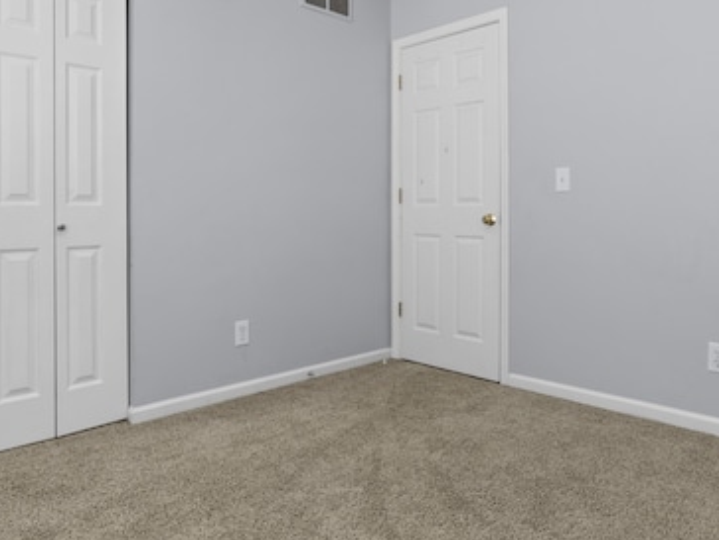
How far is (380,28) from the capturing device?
12.1 ft

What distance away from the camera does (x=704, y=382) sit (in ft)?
8.29

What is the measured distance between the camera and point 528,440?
8.20 ft

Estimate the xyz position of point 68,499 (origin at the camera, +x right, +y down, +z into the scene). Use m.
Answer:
(-0.99, 0.77, 2.07)

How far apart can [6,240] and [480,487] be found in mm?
2143

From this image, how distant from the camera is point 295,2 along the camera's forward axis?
3.21 metres

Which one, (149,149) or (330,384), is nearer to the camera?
(149,149)

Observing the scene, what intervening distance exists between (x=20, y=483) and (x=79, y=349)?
626 millimetres

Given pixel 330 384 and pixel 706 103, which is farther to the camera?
pixel 330 384

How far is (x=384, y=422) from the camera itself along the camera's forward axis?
2.75m

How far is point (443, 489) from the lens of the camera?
207 cm

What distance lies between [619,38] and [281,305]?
233 centimetres

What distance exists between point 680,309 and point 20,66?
3.14 metres

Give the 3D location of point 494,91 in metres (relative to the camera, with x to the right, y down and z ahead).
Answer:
(0.82, -1.07, 3.20)

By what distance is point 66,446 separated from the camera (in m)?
2.54

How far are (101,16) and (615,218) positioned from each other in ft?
8.76

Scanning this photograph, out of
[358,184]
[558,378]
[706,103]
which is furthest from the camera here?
[358,184]

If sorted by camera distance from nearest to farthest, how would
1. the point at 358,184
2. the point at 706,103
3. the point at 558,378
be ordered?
the point at 706,103 → the point at 558,378 → the point at 358,184

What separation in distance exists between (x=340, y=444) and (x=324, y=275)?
127 centimetres

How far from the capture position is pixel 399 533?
179 cm

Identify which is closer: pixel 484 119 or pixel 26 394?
pixel 26 394

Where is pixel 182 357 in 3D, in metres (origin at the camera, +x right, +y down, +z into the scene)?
(-0.89, 0.43, 2.95)

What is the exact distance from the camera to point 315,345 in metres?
3.52
